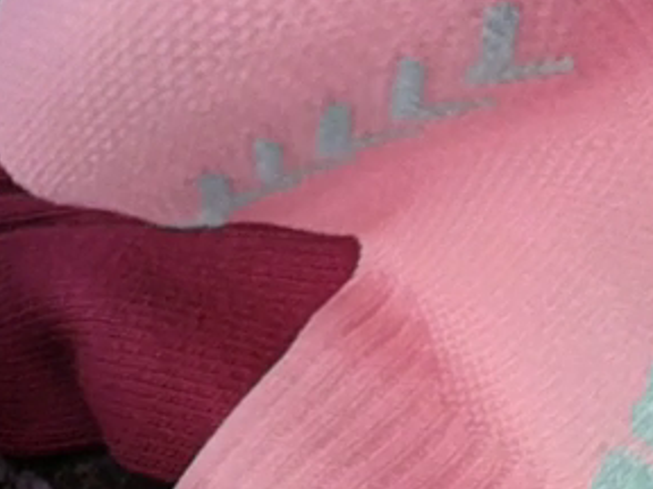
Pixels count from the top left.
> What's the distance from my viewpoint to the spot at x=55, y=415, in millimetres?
129
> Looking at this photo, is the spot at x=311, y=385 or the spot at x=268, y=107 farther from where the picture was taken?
spot at x=311, y=385
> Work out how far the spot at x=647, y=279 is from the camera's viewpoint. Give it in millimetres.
68
